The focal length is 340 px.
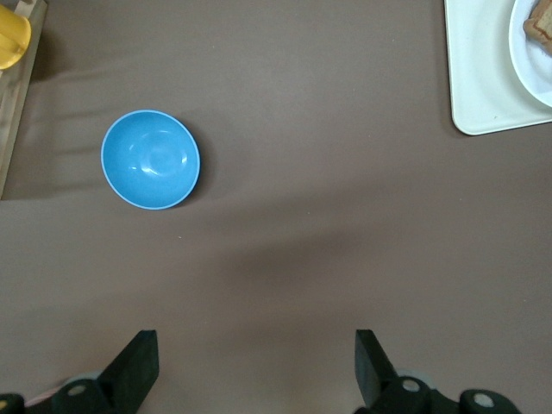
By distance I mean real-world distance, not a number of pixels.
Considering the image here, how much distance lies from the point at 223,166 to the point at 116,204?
0.18 metres

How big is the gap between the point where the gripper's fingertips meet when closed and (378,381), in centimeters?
6.7

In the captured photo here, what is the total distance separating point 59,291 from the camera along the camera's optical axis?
553 millimetres

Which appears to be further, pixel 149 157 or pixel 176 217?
pixel 176 217

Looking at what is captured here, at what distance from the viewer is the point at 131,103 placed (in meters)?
0.49

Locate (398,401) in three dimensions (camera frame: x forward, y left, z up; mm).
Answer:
(96, -35, -55)

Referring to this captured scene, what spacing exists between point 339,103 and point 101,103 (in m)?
0.35

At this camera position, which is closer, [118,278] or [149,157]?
[149,157]

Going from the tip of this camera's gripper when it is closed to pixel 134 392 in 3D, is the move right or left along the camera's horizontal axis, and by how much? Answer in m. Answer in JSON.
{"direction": "left", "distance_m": 0.045}

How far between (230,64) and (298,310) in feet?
1.30

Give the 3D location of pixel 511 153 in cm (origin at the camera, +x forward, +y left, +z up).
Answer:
(49.6, -34.8, 8.5)

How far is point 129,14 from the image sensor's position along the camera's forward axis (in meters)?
0.46

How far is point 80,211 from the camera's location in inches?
20.58

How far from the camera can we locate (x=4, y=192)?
1.697 feet

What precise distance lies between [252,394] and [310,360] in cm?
12.4

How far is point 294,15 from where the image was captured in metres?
0.46

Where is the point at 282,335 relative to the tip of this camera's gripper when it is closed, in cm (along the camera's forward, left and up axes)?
(40.2, -1.7, -14.9)

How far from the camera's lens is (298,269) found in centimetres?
54.0

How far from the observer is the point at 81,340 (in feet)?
1.88

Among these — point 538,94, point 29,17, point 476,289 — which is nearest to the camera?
point 29,17

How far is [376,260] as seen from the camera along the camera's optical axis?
21.09 inches

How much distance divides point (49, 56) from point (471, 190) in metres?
0.65

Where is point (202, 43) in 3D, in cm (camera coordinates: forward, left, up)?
(46.8, 10.8, 23.6)

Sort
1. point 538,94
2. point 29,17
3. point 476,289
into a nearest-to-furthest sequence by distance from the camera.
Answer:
point 29,17 → point 538,94 → point 476,289

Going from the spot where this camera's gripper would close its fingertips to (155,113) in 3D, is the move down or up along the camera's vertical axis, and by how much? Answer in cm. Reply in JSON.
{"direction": "up", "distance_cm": 19.3}

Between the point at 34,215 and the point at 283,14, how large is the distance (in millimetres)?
486
